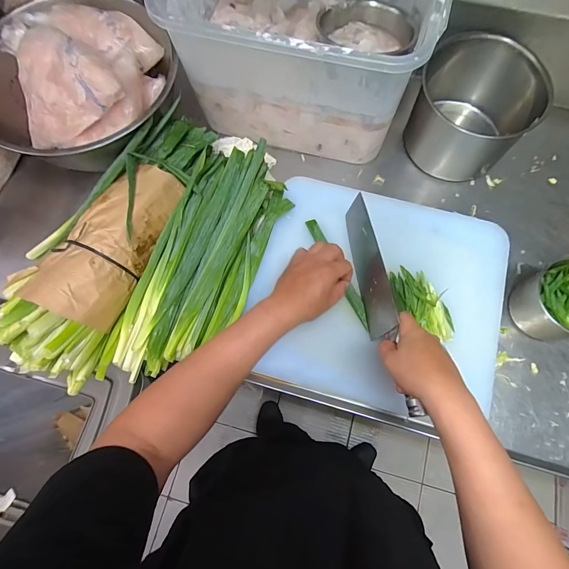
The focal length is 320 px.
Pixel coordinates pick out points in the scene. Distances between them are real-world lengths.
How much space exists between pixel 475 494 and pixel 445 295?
28.7 centimetres

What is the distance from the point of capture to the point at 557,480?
3.560 feet

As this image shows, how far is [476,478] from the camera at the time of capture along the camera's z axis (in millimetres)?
296

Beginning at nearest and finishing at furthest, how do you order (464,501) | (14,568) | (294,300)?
(14,568)
(464,501)
(294,300)

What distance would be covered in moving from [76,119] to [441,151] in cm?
61.4

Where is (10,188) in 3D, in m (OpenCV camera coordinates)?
(-0.513, -0.175, 0.637)

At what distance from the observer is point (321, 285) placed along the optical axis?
42.6cm

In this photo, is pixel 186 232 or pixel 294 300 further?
pixel 186 232

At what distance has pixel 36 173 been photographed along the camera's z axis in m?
0.668

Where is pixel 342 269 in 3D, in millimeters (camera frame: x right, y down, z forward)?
(81, -19, 451)

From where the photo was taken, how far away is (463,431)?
0.311 m

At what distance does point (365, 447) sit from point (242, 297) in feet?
3.140

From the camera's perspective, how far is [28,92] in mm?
556

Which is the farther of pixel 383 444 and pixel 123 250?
pixel 383 444

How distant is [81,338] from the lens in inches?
17.60

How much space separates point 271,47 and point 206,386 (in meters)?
0.433

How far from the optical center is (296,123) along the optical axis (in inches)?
22.65

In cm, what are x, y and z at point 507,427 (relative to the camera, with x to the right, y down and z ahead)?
(33.6, 21.7, 46.6)

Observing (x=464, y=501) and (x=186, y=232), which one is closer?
(x=464, y=501)

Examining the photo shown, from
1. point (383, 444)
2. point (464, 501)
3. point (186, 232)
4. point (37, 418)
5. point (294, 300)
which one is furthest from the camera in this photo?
point (383, 444)

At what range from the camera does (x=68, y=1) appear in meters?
0.564

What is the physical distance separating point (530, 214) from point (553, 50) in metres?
0.290

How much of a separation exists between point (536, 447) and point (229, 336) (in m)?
0.480
